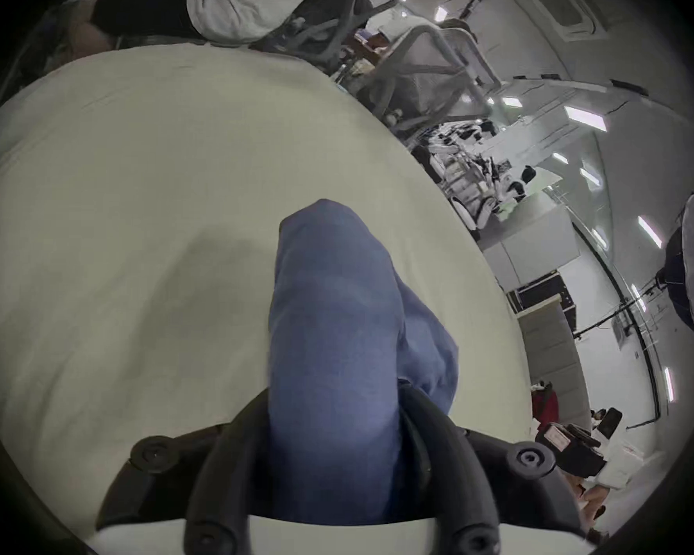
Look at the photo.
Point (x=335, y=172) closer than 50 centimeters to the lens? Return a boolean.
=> true
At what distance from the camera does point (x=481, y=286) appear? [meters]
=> It's roughly 0.614 meters from the lens.
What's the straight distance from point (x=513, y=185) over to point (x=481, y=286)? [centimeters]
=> Close to 267.2 centimeters.
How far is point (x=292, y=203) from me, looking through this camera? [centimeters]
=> Depth: 19.1 centimeters.
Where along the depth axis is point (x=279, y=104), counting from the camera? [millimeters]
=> Point (x=279, y=104) sits about 267 millimeters away.
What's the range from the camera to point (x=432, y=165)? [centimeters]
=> The camera is 306.3 centimeters from point (x=432, y=165).
